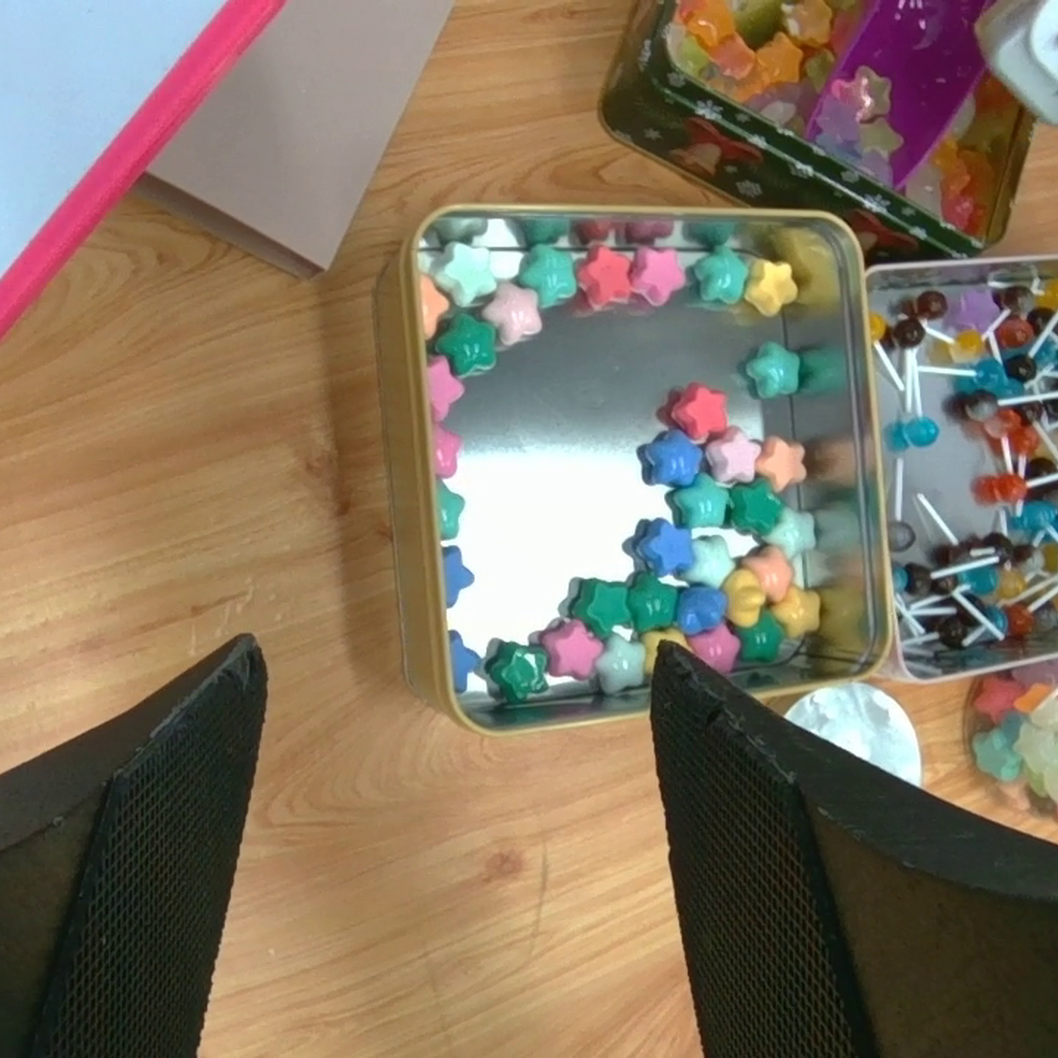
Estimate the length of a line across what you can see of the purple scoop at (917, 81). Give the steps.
Physical size ≈ 5.8 cm
Opposite edges: (844, 48), (964, 102)
Size in the image = √((964 - 844)² + (102 - 48)²) = 132 px
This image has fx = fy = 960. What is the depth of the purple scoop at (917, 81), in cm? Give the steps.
Distance = focal length × physical size / size in the image = 960 × 5.8 / 132 = 42.2 cm
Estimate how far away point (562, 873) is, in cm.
39.0
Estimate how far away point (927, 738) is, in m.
0.445
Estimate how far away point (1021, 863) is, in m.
0.068
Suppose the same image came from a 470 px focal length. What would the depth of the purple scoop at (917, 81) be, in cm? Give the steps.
Distance = focal length × physical size / size in the image = 470 × 5.8 / 132 = 20.7 cm
